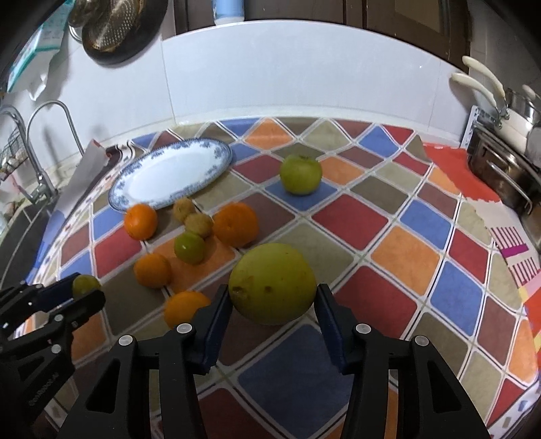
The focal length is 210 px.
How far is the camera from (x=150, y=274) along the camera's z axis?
14.9 cm

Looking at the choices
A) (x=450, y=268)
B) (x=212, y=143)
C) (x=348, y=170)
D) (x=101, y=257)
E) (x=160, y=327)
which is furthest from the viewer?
(x=212, y=143)

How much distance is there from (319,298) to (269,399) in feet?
0.264

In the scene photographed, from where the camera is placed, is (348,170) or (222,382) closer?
(222,382)

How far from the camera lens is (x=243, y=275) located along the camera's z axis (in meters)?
0.098

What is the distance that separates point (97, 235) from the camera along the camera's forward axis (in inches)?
8.33

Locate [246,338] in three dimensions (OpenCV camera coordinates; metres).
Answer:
(-0.019, 0.077, 0.136)

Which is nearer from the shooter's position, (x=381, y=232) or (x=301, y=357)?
(x=301, y=357)

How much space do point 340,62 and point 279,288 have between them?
41.2cm

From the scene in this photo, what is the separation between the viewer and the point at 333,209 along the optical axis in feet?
0.741

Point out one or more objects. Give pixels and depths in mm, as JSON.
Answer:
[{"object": "large yellow-green pear", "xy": [271, 282], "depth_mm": 93}]

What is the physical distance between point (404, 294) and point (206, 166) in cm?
30.1

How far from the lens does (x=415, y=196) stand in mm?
244

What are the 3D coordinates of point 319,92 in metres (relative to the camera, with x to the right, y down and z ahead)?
(0.088, -0.271, 0.331)

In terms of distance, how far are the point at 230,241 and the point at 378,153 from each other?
0.319 meters

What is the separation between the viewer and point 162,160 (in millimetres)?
332

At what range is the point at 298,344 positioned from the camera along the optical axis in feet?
0.432

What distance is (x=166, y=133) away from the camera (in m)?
0.355
